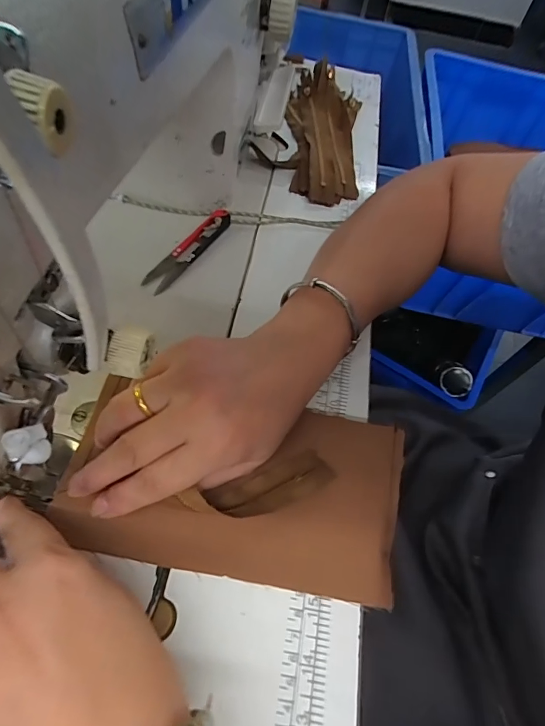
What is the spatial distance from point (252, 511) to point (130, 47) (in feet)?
0.750

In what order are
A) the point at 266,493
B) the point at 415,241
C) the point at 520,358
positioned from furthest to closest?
the point at 520,358
the point at 415,241
the point at 266,493

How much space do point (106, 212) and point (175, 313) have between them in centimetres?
11.9

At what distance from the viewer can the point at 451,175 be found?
322mm

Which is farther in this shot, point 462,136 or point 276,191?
point 462,136

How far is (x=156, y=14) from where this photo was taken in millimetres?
163

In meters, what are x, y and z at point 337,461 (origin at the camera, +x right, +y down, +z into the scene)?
(0.043, 0.065, 0.275)

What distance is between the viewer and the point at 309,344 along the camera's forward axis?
26.2 centimetres

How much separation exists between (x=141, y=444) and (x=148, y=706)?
0.111 m

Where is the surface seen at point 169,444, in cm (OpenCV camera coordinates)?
(-5.5, 4.4, 22.2)

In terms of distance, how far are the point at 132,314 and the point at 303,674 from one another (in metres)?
0.260

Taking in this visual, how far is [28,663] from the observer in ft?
0.509

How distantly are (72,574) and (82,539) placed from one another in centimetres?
6.0

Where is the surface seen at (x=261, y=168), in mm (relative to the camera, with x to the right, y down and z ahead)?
(-11, -202, 432)

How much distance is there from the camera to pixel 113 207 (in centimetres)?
36.8

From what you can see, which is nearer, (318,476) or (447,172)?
(318,476)

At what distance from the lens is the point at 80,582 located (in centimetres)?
17.8

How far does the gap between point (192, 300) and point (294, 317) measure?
0.102m

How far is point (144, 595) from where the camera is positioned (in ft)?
0.742

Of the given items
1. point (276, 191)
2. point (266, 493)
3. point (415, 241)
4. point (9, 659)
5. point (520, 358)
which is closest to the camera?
point (9, 659)

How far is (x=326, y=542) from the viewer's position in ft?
0.820

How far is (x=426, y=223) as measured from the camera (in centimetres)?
32.5

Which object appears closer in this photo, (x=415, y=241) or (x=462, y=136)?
(x=415, y=241)
